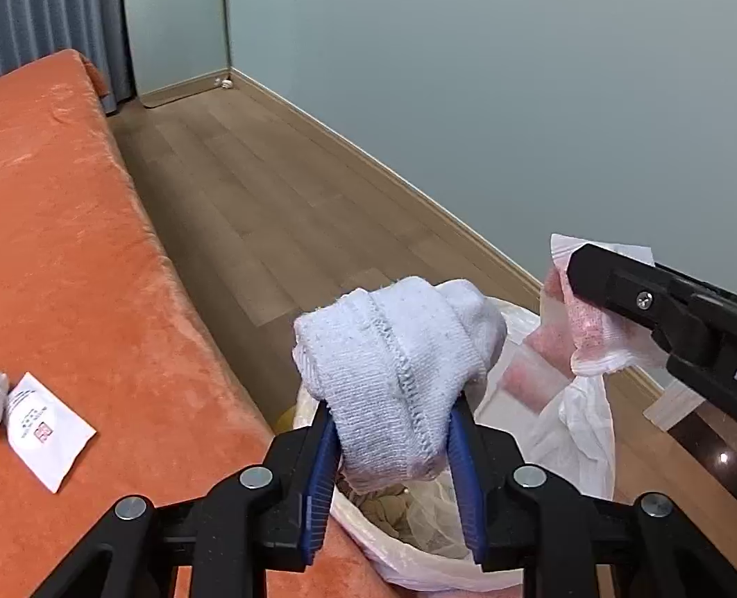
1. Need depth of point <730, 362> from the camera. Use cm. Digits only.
5.9
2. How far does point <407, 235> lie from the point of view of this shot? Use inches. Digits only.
49.1
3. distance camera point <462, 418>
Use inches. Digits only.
4.0
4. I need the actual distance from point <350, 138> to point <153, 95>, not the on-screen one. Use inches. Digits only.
44.6
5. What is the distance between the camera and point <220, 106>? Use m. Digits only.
1.728
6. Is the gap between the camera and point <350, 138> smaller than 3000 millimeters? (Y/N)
Y
